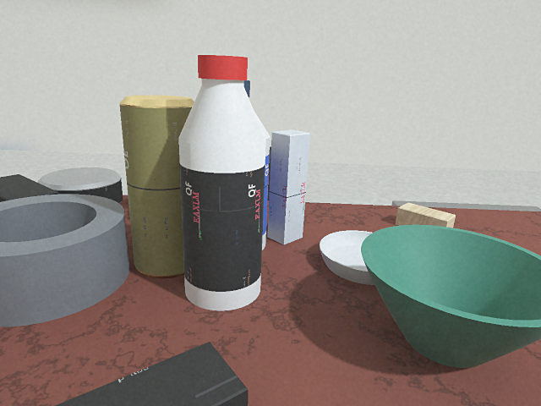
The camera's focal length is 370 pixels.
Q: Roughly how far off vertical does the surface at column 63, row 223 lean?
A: 0 deg
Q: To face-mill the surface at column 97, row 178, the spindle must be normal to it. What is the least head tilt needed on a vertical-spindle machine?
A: 1 deg
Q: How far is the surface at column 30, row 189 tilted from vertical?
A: 90 deg
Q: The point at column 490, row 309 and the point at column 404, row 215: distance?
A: 0.173 metres
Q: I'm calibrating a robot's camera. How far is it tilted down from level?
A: 19 deg
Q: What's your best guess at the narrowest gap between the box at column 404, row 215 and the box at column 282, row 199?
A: 0.115 metres
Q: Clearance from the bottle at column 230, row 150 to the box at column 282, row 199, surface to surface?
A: 0.062 metres
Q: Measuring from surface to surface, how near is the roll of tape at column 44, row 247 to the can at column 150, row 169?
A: 0.004 metres
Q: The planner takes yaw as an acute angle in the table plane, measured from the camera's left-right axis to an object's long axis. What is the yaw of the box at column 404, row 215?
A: 43 deg
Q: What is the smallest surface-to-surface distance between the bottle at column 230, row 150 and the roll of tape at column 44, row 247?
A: 0.047 metres
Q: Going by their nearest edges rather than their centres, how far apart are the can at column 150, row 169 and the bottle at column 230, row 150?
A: 0.005 metres
